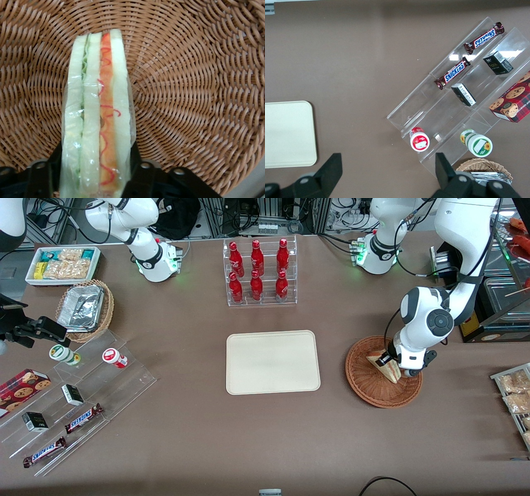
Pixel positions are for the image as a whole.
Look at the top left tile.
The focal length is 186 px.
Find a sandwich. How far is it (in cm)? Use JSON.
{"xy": [98, 116], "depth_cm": 13.8}
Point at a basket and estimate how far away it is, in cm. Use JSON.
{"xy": [188, 68], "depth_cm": 20.3}
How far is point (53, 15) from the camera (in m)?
0.19
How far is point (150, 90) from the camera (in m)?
0.21
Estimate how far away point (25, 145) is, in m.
0.21
